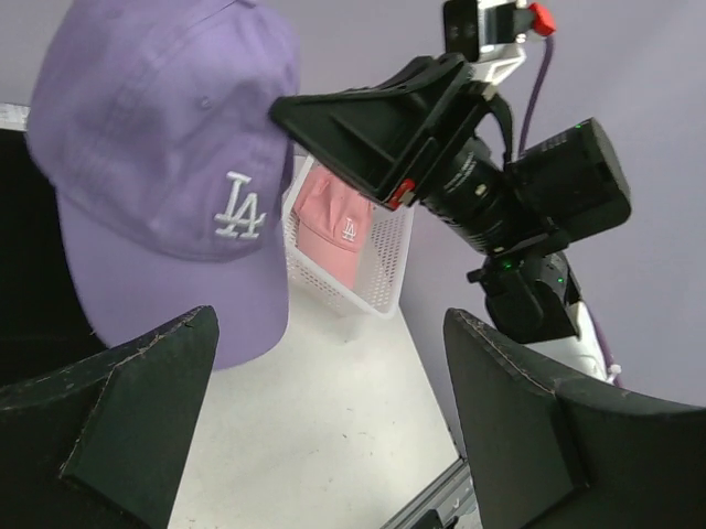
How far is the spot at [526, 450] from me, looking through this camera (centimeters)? Approx. 8 centimeters.
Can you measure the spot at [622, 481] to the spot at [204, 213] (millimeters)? Approx. 228 millimeters.
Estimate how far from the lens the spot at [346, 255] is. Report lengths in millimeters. Approx. 814 millimeters.
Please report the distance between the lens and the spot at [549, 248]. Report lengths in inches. Approx. 12 inches.
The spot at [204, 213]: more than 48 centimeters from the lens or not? No.
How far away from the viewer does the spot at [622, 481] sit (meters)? Approx. 0.06 meters.
